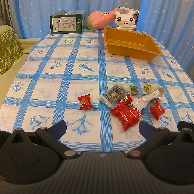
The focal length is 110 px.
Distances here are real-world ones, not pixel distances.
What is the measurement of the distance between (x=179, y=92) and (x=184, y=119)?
0.12 m

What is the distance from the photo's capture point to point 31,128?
241mm

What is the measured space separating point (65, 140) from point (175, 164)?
0.768 ft

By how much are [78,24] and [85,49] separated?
235mm

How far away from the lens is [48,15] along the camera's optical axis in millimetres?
825

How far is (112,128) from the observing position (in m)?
0.26

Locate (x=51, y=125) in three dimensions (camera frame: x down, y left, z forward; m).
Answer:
(0.070, 0.112, 0.254)

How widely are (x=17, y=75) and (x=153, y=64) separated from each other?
57.9cm

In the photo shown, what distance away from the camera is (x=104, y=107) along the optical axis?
0.30 m

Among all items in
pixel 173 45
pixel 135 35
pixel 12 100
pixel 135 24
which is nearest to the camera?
pixel 12 100

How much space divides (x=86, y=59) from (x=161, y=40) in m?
0.81

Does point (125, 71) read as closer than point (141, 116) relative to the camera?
No

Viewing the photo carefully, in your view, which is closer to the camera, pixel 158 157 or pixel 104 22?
pixel 158 157

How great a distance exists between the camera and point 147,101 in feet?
0.96

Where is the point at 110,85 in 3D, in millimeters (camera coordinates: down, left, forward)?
(-38, -43, 352)

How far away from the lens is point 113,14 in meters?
0.56

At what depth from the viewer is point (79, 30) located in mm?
586

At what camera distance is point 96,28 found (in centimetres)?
63.0

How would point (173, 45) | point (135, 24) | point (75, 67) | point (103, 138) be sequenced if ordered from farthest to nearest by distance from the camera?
1. point (173, 45)
2. point (135, 24)
3. point (75, 67)
4. point (103, 138)

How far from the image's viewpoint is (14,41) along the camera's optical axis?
33.02 inches

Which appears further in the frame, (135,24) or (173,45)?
(173,45)

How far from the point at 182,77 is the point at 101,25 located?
1.890 ft

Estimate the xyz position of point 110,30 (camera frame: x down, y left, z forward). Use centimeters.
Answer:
(-35.9, -7.0, 52.1)
